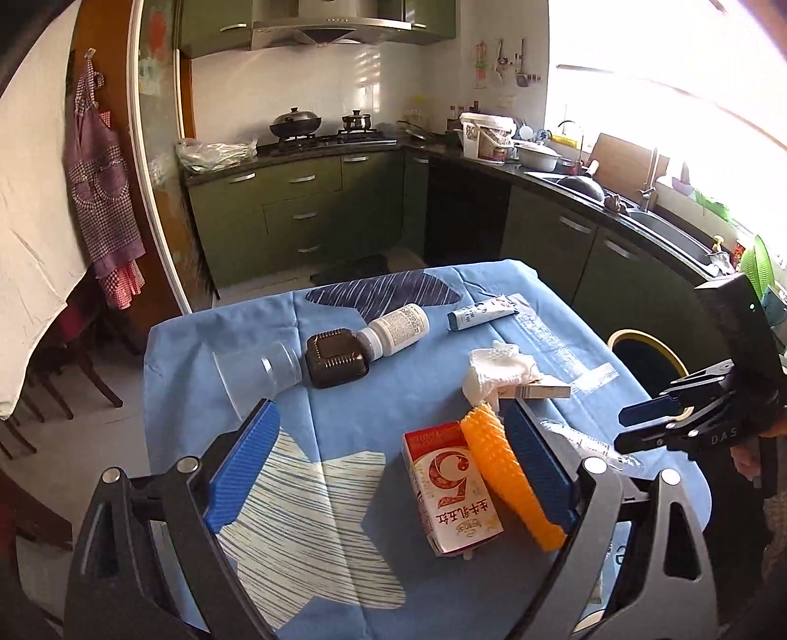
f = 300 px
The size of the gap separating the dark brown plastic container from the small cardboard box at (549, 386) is 144mm.
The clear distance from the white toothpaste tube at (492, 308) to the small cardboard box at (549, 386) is 129mm.
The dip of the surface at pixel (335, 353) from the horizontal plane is 6°.
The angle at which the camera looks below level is 39°.
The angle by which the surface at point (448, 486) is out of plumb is 86°.
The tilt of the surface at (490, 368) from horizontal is 8°.
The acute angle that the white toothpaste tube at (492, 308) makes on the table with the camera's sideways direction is 24°.
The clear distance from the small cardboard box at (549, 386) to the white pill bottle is 121mm.
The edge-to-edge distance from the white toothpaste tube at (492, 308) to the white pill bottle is 41mm.
